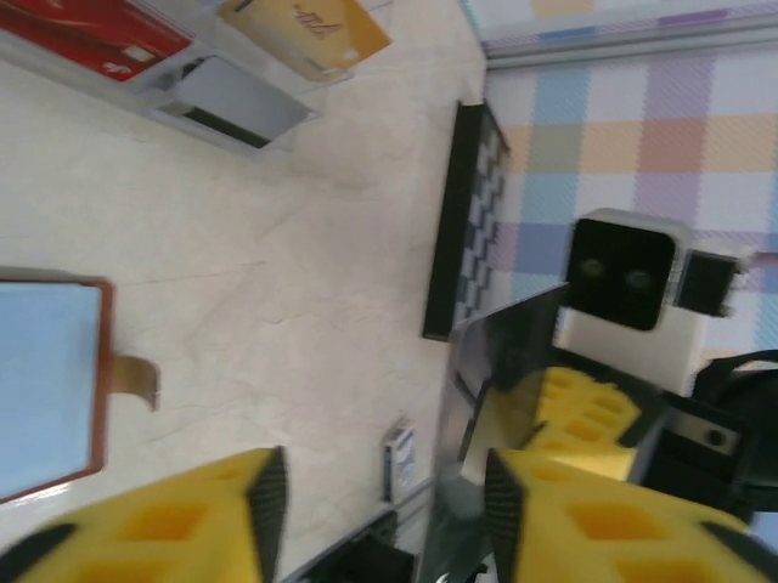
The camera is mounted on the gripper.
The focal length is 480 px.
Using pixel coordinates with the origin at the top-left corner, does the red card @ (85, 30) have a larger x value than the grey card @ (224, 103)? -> no
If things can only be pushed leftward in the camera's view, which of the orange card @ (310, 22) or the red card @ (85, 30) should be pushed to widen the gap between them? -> the red card
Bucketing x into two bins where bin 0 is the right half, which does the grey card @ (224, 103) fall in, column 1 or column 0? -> column 1
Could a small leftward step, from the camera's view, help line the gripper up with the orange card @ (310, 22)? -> yes
